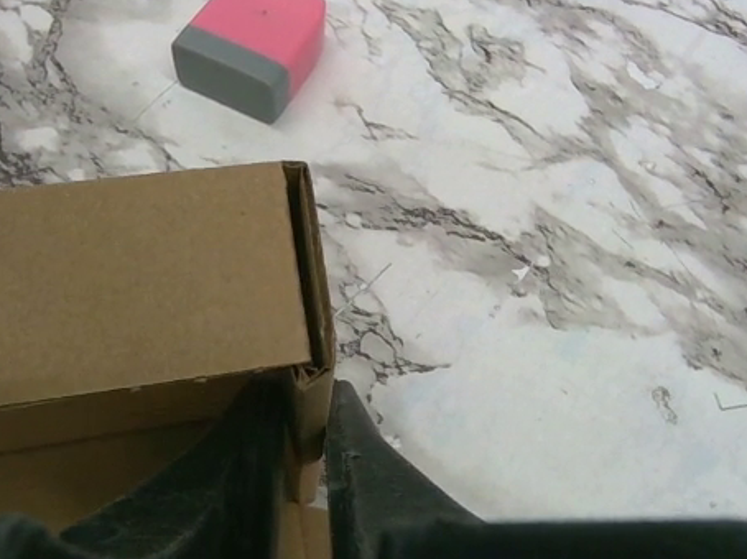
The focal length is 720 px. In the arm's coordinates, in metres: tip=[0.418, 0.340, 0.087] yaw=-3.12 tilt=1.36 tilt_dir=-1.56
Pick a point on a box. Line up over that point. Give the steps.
Box: at (69, 313)
Spot straight below the gripper: (303, 395)
Offset right in the image: about -0.030 m
Offset up in the image: about -0.012 m, after correcting for the viewing angle (in raw pixels, the point is above the landing spot)
Image right, in the arm's axes = (cos(yaw), sin(yaw)) = (cos(-3.12), sin(-3.12)) = (-1.000, -0.022)
Image up, in the arm's axes = (-sin(yaw), cos(yaw)) = (0.022, -1.000)
Move = offset right * image right + offset up * image up = -0.030 * (-1.000, -0.022) + (-0.012) * (0.022, -1.000) = (0.030, 0.013) m
Goal = tip + move = (0.418, 0.340) + (0.030, 0.013) = (0.448, 0.353) m
Length of the move = sqrt(0.030^2 + 0.013^2) = 0.033 m
Lined up to begin with (within 0.02 m)? 0.033 >= 0.02, so no
